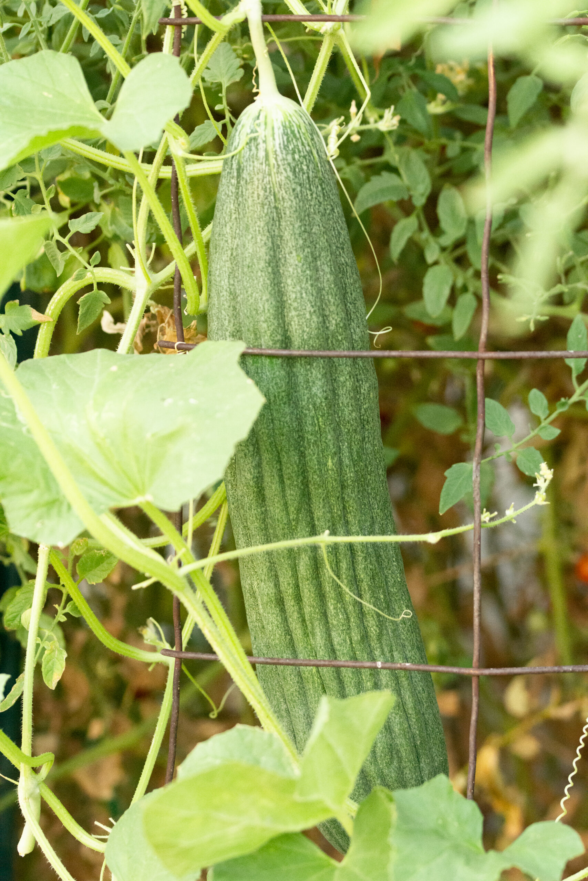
[INFO] the cucumber at pixel column 314, row 446 width (real): 7.4 centimetres
[INFO] the cucumber at pixel column 314, row 446 measured length: 36.4 centimetres
